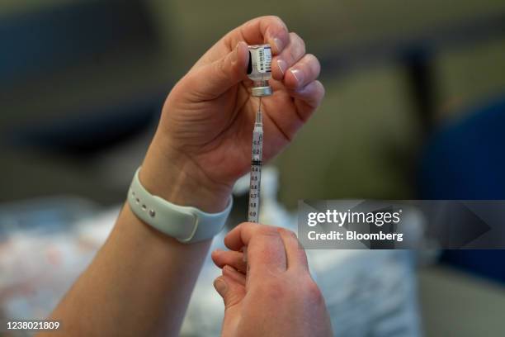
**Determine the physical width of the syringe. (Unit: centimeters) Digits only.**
0.7

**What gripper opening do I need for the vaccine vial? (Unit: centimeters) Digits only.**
1.5

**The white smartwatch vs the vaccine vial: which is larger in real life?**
white smartwatch

